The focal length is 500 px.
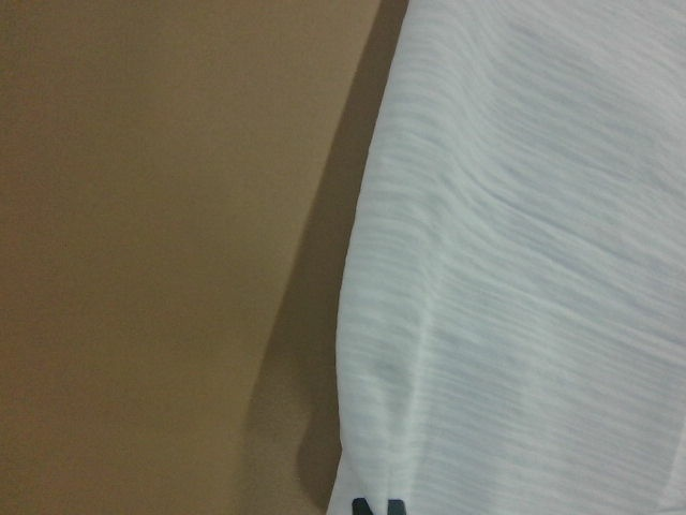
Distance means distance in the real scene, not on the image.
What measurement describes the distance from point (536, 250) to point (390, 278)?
0.215 ft

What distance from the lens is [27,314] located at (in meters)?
0.167

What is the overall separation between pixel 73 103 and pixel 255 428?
0.425 ft

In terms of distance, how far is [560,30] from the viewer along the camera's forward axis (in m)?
0.204

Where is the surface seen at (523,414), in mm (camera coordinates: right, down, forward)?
(71, 61, 197)

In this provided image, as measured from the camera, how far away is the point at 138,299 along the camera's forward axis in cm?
17.3

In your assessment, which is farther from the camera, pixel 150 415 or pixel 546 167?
pixel 546 167

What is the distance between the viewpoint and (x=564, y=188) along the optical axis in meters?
0.203

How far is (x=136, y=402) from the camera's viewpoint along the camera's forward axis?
6.82 inches

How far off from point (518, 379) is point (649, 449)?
0.066 meters

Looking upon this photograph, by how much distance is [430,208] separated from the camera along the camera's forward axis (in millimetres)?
181

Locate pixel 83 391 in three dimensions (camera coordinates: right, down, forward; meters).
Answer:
(-0.089, 0.045, 0.170)

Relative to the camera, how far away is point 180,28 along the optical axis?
0.577ft

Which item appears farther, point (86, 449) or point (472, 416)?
point (472, 416)

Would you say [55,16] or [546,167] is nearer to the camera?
[55,16]

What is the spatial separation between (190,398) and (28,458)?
56mm

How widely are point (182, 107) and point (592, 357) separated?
18.5cm

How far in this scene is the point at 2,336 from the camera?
0.166 m

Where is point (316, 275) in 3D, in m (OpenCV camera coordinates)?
(-0.010, 0.005, 0.185)

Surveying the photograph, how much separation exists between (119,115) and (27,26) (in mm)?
41

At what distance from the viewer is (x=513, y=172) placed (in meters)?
0.200
